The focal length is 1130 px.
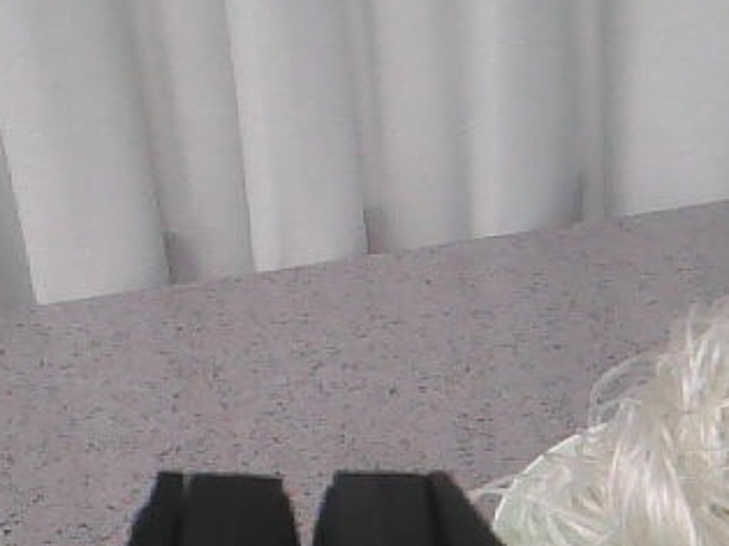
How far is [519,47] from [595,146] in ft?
0.346

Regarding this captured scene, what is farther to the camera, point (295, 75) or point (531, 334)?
point (295, 75)

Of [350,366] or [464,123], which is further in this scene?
[464,123]

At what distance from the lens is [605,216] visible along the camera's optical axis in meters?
0.745

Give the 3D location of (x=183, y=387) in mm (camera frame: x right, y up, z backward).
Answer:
(-91, -58, -570)

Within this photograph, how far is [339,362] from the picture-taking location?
0.579 metres

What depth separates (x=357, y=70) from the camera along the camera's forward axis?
683 mm

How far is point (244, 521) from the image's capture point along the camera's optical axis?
10.4 centimetres

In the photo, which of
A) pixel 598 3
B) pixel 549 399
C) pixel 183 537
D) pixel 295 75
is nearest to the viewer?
pixel 183 537

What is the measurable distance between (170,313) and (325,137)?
13.9cm

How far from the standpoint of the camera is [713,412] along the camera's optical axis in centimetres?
37.5

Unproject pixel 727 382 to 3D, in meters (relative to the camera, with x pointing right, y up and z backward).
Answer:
(0.119, -0.036, -0.381)

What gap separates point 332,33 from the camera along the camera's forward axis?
0.656 metres

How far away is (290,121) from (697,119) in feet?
0.811

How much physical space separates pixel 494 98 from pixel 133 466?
30.9 centimetres

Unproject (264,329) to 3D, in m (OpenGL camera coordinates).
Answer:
(-0.055, -0.031, -0.619)

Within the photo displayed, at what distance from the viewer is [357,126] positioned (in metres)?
0.693

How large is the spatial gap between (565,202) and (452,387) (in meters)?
0.227

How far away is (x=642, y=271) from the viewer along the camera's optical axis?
638mm

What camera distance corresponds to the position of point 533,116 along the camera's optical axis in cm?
68.9

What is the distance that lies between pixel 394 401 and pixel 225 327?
0.129 m

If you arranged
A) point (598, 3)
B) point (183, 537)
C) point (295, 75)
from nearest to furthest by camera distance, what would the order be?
point (183, 537)
point (295, 75)
point (598, 3)

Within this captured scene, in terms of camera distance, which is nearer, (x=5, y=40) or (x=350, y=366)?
(x=350, y=366)
